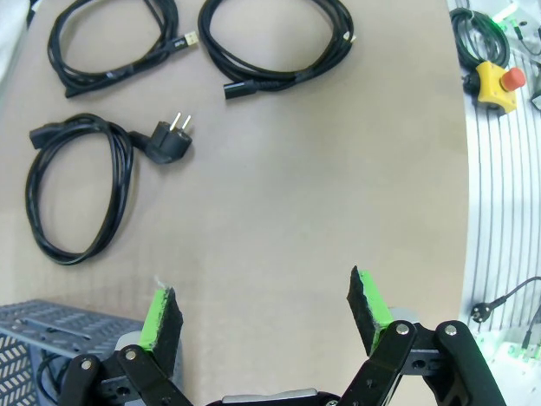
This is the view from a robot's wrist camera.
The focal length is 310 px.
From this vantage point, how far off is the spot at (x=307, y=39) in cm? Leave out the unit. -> 33.0
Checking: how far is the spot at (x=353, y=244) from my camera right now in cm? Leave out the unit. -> 30.4
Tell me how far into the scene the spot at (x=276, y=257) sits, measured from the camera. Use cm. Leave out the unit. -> 29.9
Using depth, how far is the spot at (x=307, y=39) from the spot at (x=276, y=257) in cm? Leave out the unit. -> 24.6
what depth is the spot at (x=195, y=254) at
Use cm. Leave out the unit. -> 29.5
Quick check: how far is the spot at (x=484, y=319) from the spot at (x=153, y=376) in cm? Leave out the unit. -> 52.0
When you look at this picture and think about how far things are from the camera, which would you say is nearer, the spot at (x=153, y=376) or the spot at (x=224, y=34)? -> spot at (x=153, y=376)
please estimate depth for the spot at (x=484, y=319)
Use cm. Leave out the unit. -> 40.3
